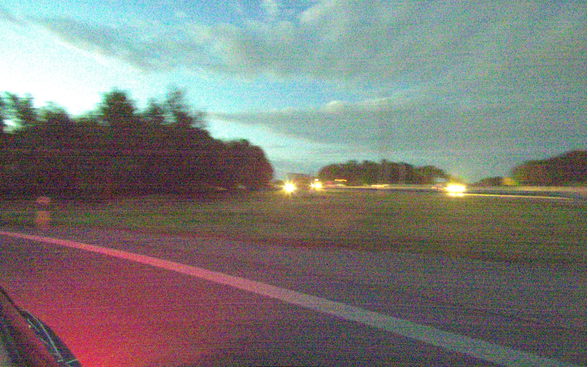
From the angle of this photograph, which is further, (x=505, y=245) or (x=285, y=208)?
(x=285, y=208)

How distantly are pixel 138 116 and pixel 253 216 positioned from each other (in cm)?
1721

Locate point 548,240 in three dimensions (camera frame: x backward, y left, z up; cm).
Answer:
(-586, -498, -108)

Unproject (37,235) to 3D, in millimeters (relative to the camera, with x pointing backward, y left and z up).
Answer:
(-8558, 7049, -1460)

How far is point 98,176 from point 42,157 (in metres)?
2.99

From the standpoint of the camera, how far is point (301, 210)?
580 inches

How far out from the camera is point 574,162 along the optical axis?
248 feet

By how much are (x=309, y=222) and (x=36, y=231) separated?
8.59 metres

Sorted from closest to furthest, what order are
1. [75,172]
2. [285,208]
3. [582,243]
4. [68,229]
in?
[582,243], [68,229], [285,208], [75,172]

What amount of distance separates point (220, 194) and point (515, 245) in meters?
23.7

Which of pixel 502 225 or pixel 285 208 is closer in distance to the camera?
pixel 502 225

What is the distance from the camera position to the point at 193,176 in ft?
69.9

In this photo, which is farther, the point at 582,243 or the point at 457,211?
the point at 457,211

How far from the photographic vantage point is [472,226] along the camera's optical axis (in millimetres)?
8281

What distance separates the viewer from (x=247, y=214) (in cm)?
1388

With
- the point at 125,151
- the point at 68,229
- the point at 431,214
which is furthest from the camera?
the point at 125,151

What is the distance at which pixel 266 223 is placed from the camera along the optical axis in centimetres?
1078

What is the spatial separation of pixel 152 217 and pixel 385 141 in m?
22.9

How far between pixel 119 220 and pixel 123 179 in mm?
7459

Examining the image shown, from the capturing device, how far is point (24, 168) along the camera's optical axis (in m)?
18.4

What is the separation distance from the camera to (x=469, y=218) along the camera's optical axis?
395 inches

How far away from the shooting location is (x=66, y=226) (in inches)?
418

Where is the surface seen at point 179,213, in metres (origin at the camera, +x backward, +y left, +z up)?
(-14.94, 5.34, -1.48)
